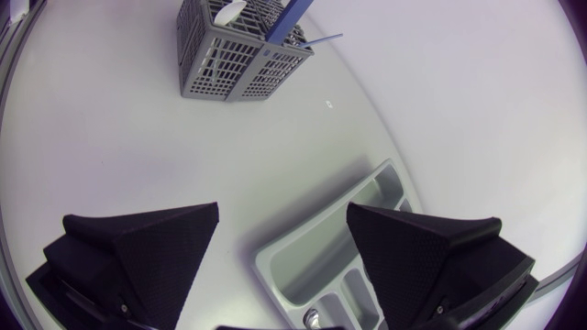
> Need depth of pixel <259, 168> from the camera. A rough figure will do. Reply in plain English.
Its depth is about 0.28 m.
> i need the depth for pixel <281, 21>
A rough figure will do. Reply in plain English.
0.18 m from the camera.
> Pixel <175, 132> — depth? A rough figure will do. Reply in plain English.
I'd say 0.22 m.
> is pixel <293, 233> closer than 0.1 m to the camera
No.
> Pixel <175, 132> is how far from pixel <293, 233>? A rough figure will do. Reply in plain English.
Looks like 0.18 m.
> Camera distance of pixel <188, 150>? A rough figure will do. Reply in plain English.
Depth: 0.23 m.
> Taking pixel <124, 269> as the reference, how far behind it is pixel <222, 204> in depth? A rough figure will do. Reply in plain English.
The gap is 0.19 m.
